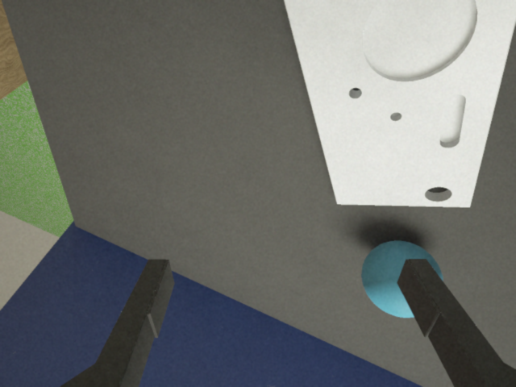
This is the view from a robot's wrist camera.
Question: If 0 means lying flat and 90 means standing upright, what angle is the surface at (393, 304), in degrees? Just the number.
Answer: 23

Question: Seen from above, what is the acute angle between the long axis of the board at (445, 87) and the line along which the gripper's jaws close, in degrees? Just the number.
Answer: 69

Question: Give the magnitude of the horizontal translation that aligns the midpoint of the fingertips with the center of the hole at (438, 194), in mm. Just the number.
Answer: 95

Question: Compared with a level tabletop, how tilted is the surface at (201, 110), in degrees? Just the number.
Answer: 0

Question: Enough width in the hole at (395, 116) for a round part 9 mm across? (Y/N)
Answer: N

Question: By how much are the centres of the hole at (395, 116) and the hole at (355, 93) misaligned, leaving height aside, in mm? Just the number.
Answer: 26

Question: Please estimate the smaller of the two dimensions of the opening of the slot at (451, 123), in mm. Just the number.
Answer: 9

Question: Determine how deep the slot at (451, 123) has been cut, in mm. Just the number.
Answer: 5

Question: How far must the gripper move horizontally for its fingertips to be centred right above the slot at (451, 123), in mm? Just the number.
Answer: 62

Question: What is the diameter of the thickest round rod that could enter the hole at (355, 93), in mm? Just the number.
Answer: 7

